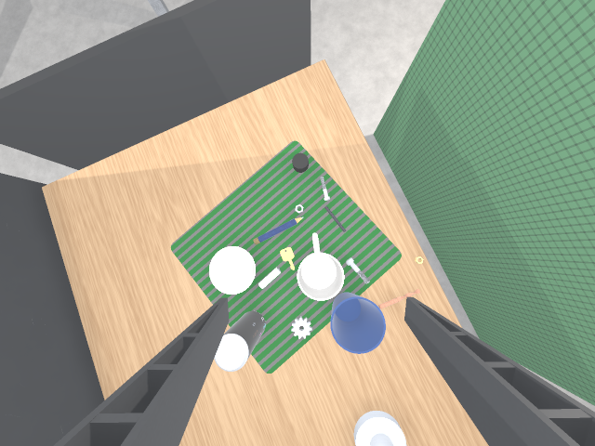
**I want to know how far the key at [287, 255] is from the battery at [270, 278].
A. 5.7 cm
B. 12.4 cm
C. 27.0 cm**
A. 5.7 cm

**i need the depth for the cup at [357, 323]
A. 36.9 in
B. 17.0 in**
B. 17.0 in

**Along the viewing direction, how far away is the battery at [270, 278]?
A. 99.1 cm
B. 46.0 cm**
B. 46.0 cm

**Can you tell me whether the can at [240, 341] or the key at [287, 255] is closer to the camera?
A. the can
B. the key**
A. the can

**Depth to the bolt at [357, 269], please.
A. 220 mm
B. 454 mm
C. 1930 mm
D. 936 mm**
B. 454 mm

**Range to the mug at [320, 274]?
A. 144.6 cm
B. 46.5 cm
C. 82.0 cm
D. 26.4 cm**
B. 46.5 cm

